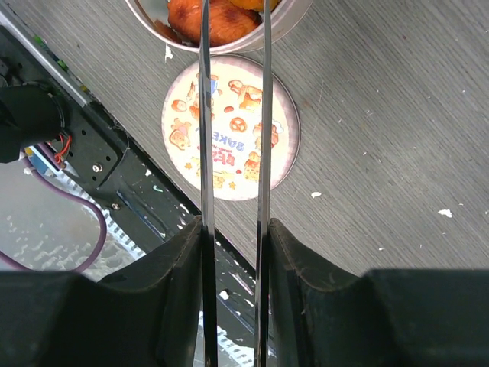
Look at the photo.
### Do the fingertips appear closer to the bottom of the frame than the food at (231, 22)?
Yes.

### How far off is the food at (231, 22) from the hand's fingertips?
Roughly 15.3 cm.

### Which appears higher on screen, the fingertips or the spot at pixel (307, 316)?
The fingertips.

